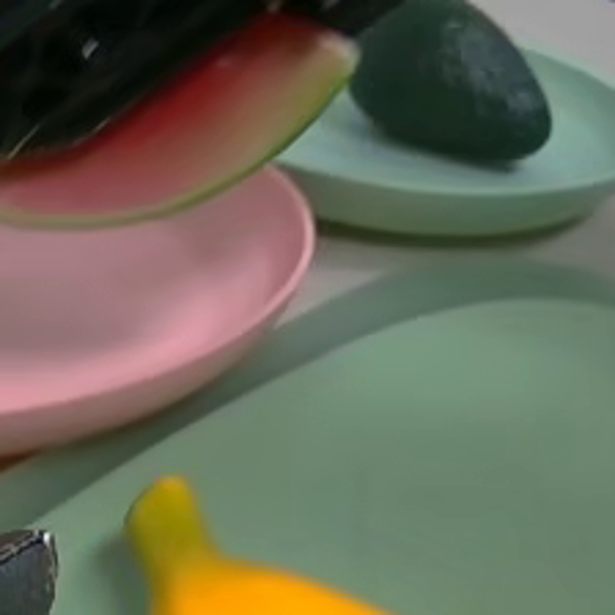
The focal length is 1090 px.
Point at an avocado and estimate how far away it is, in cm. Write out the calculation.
Position in the image: (443, 80)
Edges: (401, 141), (506, 36)
Apparent size = √((506 - 401)² + (141 - 36)²) = 148 px
Real size ≈ 5.4 cm
Distance from the camera = focal length · real size / apparent size = 1090 · 5.4 / 148 = 39.8 cm
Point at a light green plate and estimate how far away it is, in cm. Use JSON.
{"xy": [539, 459], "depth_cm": 26.3}
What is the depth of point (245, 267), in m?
0.31
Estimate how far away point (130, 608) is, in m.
0.21
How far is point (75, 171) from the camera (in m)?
0.21
